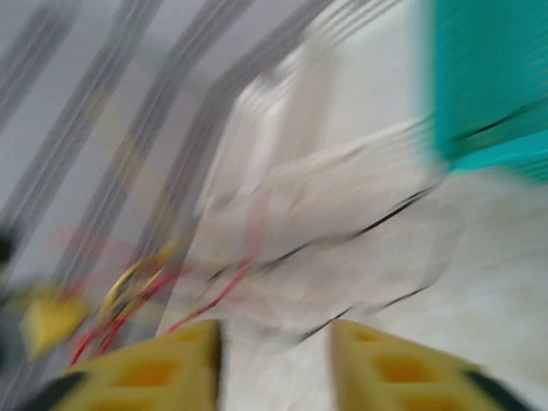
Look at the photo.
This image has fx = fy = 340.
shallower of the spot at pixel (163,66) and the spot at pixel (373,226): spot at pixel (373,226)
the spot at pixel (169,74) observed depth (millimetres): 888
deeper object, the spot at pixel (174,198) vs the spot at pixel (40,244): spot at pixel (174,198)
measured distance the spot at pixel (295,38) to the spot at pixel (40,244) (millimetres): 679
